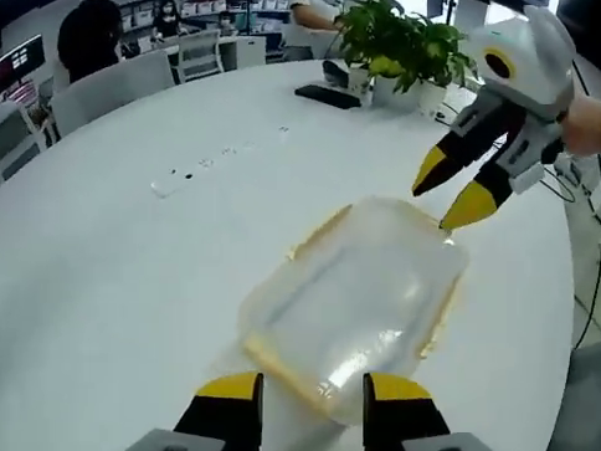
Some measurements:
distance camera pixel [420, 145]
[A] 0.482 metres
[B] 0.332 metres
[A] 0.482 metres
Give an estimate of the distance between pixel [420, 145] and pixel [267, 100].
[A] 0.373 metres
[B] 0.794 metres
[A] 0.373 metres
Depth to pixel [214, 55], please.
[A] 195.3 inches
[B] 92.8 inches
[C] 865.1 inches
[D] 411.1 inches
[B] 92.8 inches
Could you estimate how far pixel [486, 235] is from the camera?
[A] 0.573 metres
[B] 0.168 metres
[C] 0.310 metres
[C] 0.310 metres
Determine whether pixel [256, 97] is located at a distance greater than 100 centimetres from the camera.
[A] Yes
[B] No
[B] No
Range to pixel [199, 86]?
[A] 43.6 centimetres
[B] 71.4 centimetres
[B] 71.4 centimetres
